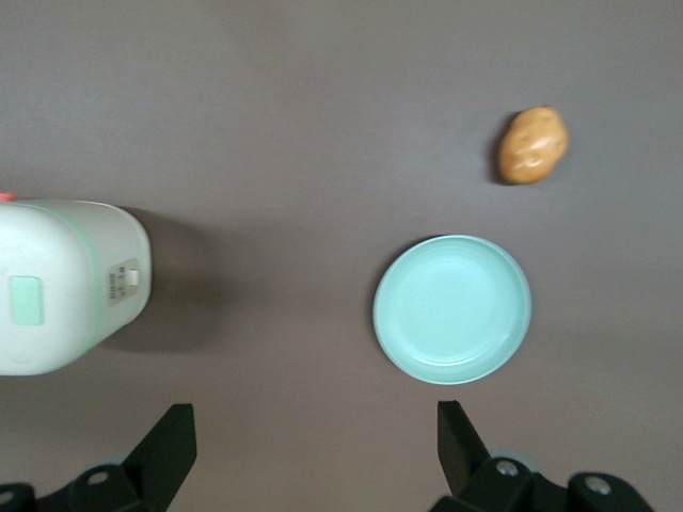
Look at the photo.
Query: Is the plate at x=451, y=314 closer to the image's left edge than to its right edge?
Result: no
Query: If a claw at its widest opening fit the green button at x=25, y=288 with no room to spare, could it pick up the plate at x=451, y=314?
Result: no
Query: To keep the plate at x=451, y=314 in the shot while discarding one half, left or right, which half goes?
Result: left
